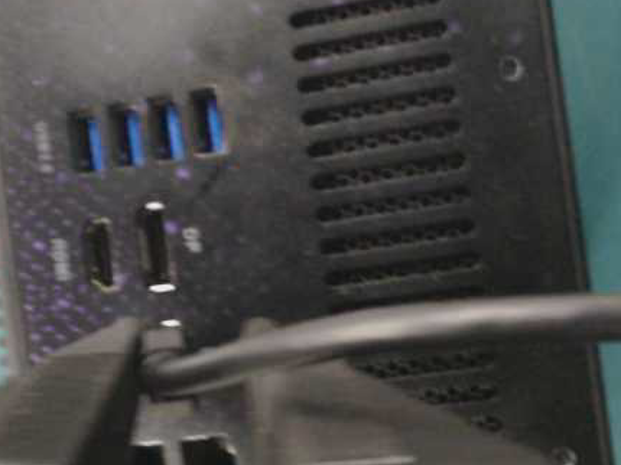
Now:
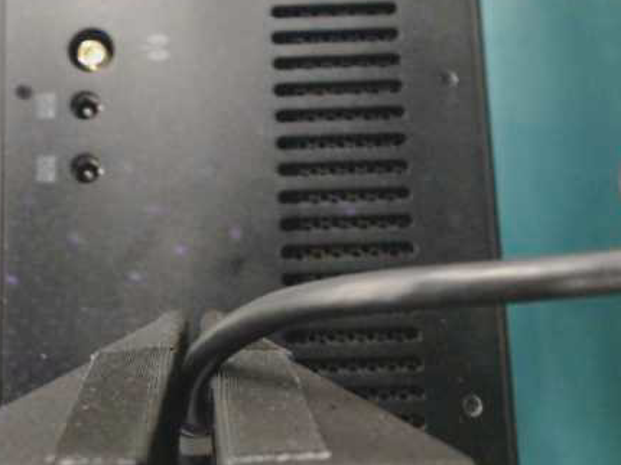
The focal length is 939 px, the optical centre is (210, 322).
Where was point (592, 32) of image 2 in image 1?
out of view
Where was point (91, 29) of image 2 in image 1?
out of view
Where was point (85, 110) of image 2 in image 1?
out of view
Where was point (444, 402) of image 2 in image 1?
[477, 70]
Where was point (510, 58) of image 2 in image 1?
out of view
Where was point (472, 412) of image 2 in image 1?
[511, 77]
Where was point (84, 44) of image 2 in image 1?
out of view
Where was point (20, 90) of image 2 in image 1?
out of view
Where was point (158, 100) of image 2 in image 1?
out of view
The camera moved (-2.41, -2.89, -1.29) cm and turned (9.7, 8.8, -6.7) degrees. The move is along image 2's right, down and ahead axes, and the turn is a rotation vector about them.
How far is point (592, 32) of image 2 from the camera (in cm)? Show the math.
Same point in image 1: out of view, so can't triangulate
Estimated depth ~ 41.0 cm
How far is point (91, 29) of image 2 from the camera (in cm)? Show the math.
Same point in image 1: out of view, so can't triangulate
Estimated depth ~ 21.3 cm
